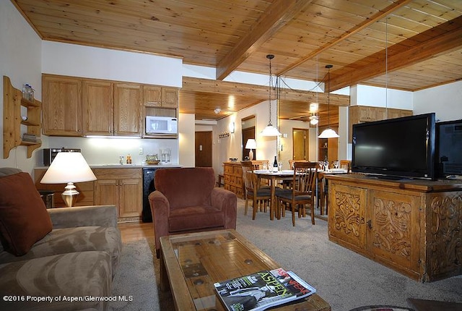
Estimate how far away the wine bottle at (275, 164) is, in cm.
450.4
